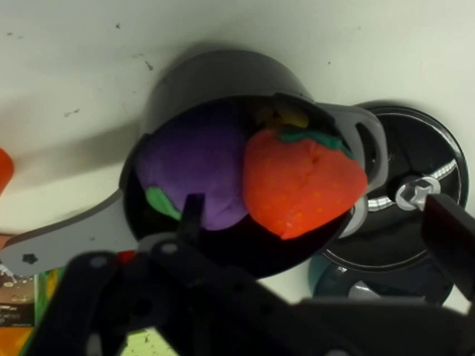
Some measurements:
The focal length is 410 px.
Does the strawberry surpass 26 millimetres in width? yes
How far does the eggplant lie from the point of view of this shot? Reply in plain English. 190 millimetres or so.
Give the depth of the black pot relative to the camera. Reply in plain English. Its depth is about 192 millimetres.
Report the depth value at the strawberry. Reply in plain English. I'd say 171 millimetres.
